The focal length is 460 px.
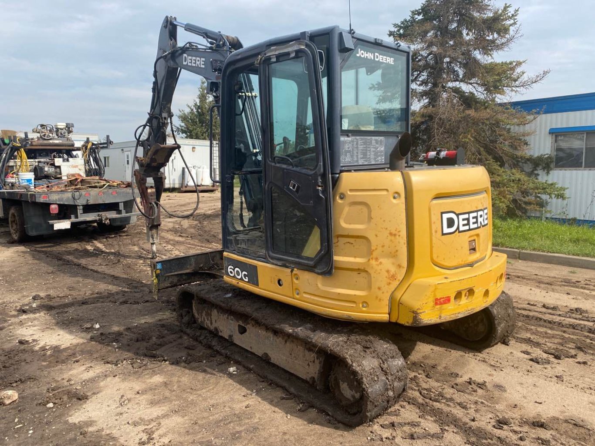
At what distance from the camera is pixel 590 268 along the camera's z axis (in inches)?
311

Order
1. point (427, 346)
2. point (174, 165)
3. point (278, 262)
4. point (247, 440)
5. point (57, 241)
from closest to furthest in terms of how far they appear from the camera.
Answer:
point (247, 440), point (278, 262), point (427, 346), point (57, 241), point (174, 165)

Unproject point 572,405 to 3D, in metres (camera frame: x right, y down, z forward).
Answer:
(2.15, 1.43, 3.61)

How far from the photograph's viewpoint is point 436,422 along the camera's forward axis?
3.39m

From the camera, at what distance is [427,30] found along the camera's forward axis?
496 inches

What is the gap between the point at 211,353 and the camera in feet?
15.2

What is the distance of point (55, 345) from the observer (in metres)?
5.04

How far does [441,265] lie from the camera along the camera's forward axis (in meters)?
3.49

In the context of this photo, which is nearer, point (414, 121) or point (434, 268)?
point (434, 268)

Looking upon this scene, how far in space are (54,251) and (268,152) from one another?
26.7 ft

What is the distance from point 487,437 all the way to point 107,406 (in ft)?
9.54

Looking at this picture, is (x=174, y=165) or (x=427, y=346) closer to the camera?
(x=427, y=346)

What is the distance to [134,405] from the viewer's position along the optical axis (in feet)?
12.3

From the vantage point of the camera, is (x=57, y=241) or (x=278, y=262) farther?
(x=57, y=241)

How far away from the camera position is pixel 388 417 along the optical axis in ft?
11.3

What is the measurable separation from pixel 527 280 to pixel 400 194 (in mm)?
4911

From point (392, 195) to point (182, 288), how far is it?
9.85ft

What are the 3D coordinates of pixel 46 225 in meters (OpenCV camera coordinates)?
(-5.81, 0.06, 10.72)

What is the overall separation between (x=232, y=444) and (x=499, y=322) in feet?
9.10

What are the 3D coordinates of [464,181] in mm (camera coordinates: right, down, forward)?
(1329, -332, 3670)

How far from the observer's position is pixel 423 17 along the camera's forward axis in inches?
513

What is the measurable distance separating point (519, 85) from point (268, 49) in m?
10.8

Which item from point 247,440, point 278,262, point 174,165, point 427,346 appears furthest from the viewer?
point 174,165
